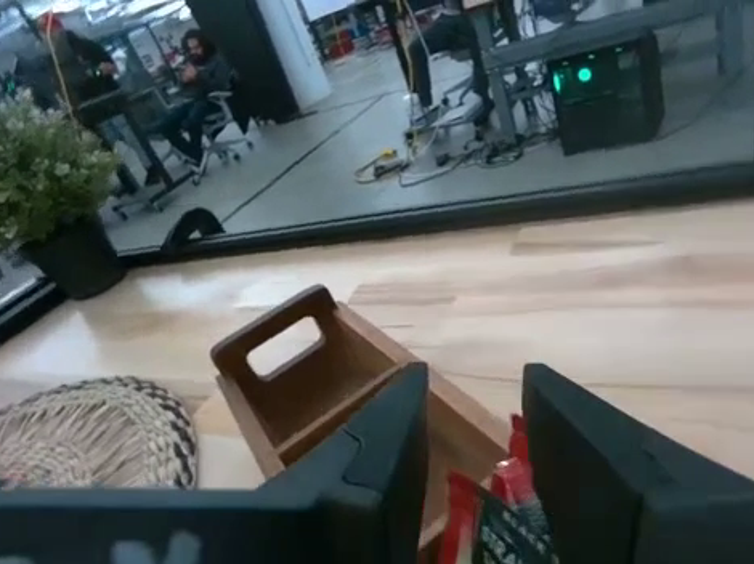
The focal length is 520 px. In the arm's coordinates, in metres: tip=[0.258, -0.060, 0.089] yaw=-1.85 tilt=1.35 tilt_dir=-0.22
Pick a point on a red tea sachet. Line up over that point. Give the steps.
Red tea sachet: at (509, 500)
Where the gripper would land: (518, 511)
Error right in the image ≈ -0.002 m
Error up in the image ≈ 0.004 m
Image right, in the arm's axes = (cos(yaw), sin(yaw)) = (cos(-1.85), sin(-1.85)) = (-0.276, -0.961)
Image up, in the arm's axes = (-sin(yaw), cos(yaw)) = (0.961, -0.276)
Move = error right · image right + error up · image up = -0.002 · (-0.276, -0.961) + 0.004 · (0.961, -0.276) = (0.004, 0.001) m
Goal = tip + move = (0.258, -0.060) + (0.004, 0.001) = (0.262, -0.059) m
Distance to move = √(0.004² + 0.001²) = 0.004 m
Lined up before the move (within 0.02 m)? 0.004 < 0.02, so yes
